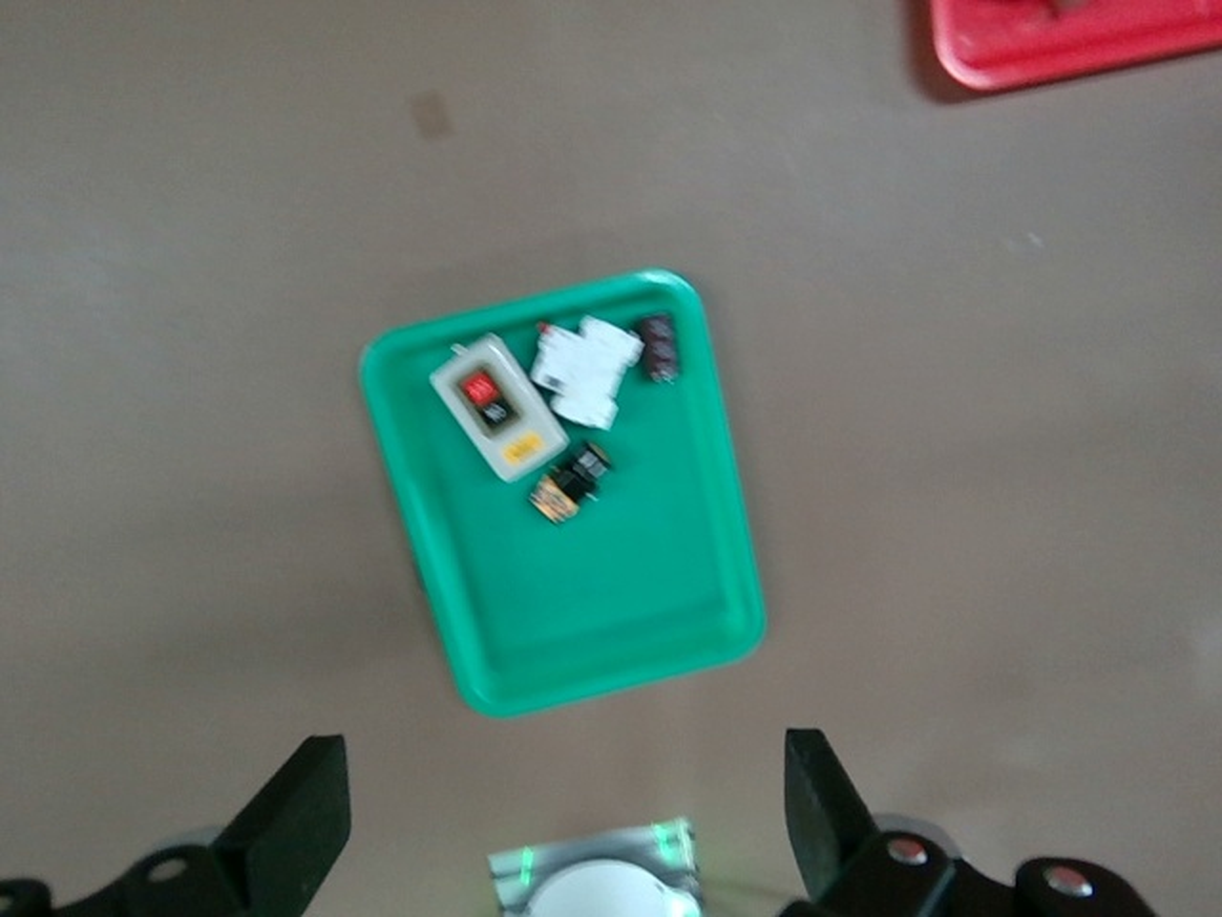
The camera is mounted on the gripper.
Question: Any idea how wide the green tray seen at column 634, row 593 is, in cm? Just the number.
Answer: 26.5

Question: Checking: how far is the plain red tray seen at column 995, row 42 from my camera right now, in cm? Just the number.
Answer: 55.8

Question: Estimate the distance between the camera and the green tray seen at column 634, row 593. Give it in cm. Just the number.
Answer: 63.7

